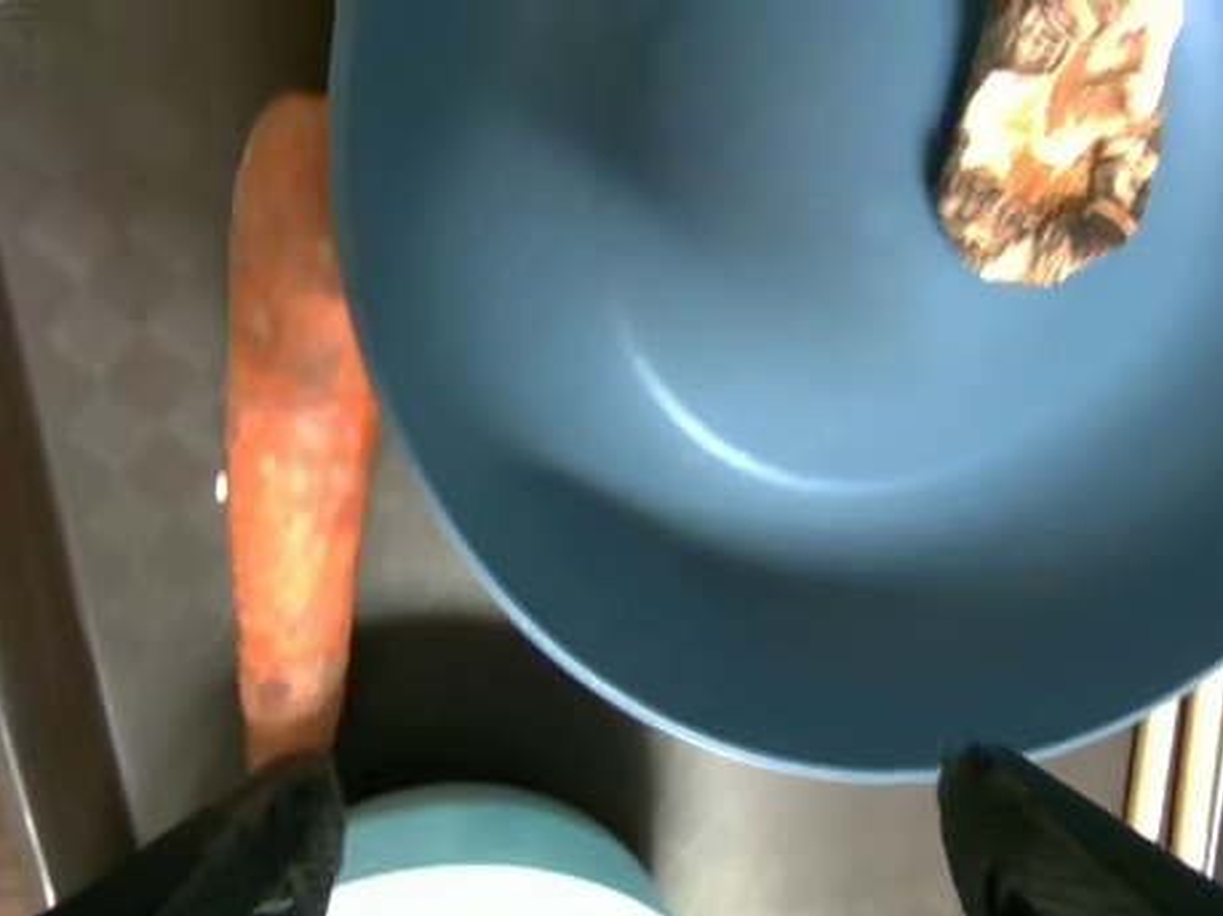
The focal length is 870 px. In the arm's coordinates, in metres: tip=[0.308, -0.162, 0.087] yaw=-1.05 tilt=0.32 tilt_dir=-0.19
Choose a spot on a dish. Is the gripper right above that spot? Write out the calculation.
Dish: at (855, 375)
Where the gripper would land: (574, 621)
Offset right in the picture ≈ 0.067 m
Offset up in the picture ≈ 0.036 m
Picture right, in the arm's axes = (cos(yaw), sin(yaw)) = (cos(-1.05), sin(-1.05)) = (0.498, -0.867)
Picture up, in the arm's axes = (-sin(yaw), cos(yaw)) = (0.867, 0.498)
Move = offset right × picture right + offset up × picture up = 0.067 × (0.498, -0.867) + 0.036 × (0.867, 0.498) = (0.065, -0.040) m
Target = tip + move = (0.308, -0.162) + (0.065, -0.040) = (0.373, -0.202) m
Distance to move = √(0.065² + (-0.040)²) = 0.076 m
Lined up (within 0.02 m)? 0.076 ≥ 0.02, so no
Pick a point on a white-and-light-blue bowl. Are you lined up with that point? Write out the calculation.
White-and-light-blue bowl: at (495, 882)
Where the gripper would land: (574, 621)
Offset right in the picture ≈ -0.014 m
Offset up in the picture ≈ -0.049 m
Picture right, in the arm's axes = (cos(yaw), sin(yaw)) = (cos(-1.05), sin(-1.05)) = (0.498, -0.867)
Picture up, in the arm's axes = (-sin(yaw), cos(yaw)) = (0.867, 0.498)
Move = offset right × picture right + offset up × picture up = -0.014 × (0.498, -0.867) + (-0.049) × (0.867, 0.498) = (-0.049, -0.012) m
Target = tip + move = (0.308, -0.162) + (-0.049, -0.012) = (0.259, -0.174) m
Distance to move = √((-0.049)² + (-0.012)²) = 0.050 m
Lined up (within 0.02 m)? 0.050 ≥ 0.02, so no
